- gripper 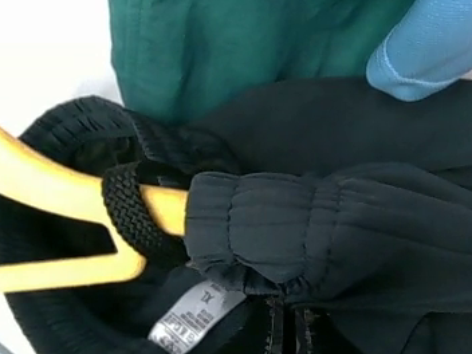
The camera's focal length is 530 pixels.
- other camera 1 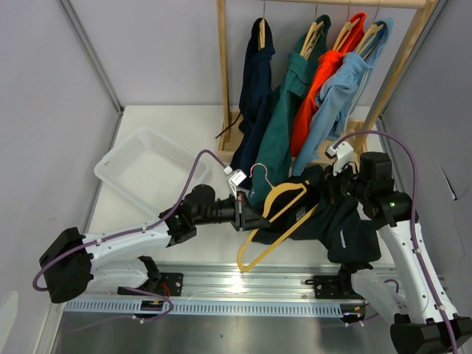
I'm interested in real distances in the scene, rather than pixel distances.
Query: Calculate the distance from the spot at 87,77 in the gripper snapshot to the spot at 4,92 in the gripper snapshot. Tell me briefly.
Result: Somewhere around 7cm.
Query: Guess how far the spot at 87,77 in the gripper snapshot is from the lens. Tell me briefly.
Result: About 41cm.
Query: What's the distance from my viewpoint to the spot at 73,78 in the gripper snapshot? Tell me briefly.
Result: Looks like 42cm.
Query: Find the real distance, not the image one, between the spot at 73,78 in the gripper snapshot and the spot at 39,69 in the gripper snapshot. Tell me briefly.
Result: Estimated: 3cm.
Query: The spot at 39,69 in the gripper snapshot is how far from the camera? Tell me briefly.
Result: Its depth is about 42cm.
